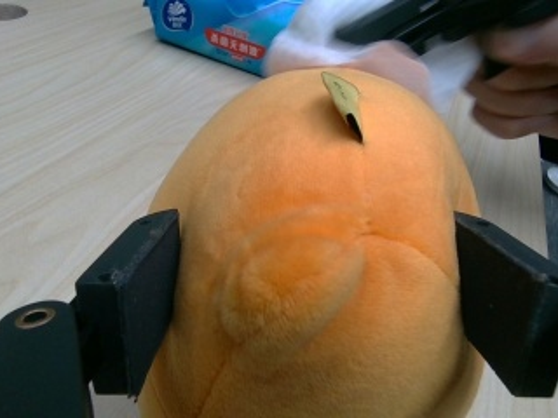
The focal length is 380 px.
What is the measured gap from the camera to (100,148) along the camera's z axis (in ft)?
0.794

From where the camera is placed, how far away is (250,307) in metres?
0.070

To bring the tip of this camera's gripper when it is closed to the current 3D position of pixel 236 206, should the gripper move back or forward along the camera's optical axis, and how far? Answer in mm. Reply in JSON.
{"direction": "back", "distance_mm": 34}

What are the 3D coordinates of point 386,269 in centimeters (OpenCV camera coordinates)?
(2.1, 1.2, 7.3)

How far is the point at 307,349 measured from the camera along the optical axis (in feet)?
0.226

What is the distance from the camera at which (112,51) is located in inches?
13.45

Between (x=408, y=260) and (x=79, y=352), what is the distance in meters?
0.060

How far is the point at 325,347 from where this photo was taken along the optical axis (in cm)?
6.9

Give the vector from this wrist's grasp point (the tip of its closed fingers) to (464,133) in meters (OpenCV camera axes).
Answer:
(0.150, -0.072, 0.210)

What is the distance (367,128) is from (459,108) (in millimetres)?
320

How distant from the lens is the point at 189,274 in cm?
8.2

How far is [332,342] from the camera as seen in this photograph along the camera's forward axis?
69mm

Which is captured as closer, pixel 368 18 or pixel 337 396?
pixel 337 396

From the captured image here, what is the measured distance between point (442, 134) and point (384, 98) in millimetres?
19

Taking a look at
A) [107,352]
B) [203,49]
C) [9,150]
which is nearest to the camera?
[107,352]

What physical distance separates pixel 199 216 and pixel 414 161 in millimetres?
48

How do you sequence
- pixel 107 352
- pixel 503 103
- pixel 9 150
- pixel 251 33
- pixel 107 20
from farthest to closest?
pixel 107 20 → pixel 251 33 → pixel 9 150 → pixel 503 103 → pixel 107 352

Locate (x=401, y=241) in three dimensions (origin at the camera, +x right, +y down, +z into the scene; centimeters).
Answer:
(2.4, 0.6, 7.5)

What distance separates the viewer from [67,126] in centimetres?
25.5

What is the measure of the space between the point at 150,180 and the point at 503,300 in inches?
7.85

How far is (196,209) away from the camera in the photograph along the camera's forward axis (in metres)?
0.087

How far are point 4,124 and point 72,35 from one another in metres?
0.155

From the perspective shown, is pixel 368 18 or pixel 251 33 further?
pixel 251 33

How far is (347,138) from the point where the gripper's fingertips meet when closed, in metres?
0.040

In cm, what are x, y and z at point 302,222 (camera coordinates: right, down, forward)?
(0.5, 0.3, 7.4)

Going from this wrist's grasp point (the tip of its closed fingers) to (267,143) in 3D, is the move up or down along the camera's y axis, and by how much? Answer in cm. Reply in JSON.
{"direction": "up", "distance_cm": 2.2}
